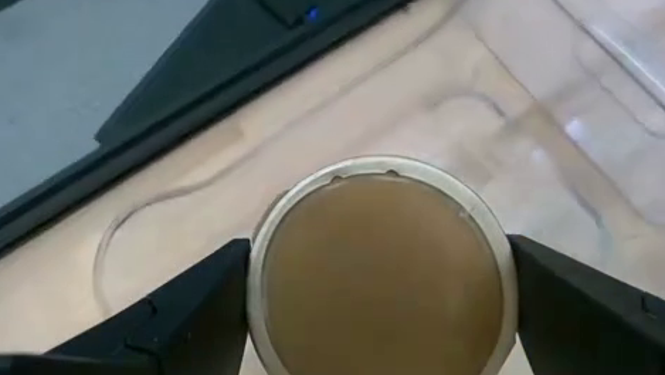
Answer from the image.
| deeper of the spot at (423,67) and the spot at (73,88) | The spot at (73,88). |
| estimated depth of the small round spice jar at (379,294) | 3.7 inches. |
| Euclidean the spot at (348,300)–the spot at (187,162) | 8.6 inches. |
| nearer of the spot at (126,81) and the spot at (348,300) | The spot at (348,300). |
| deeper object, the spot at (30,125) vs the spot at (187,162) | The spot at (30,125). |
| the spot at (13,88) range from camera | 46.1 inches. |
